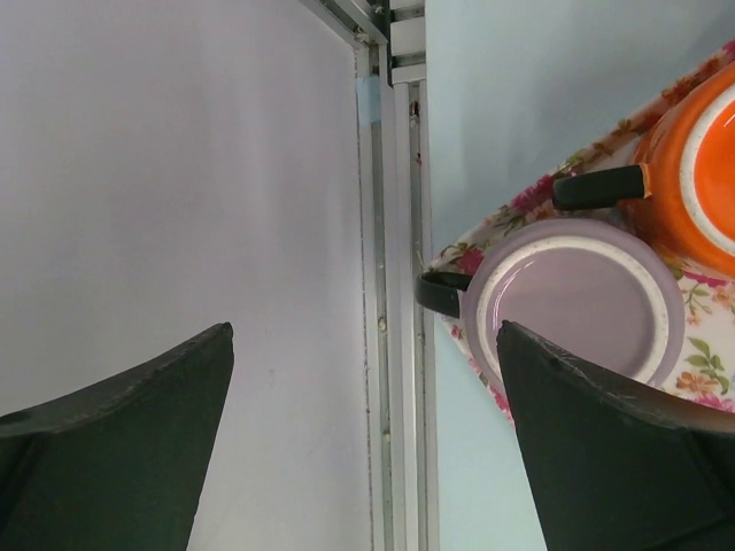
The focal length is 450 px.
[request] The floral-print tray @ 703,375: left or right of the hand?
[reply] right
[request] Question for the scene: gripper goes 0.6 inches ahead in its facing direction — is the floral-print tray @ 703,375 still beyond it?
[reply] yes
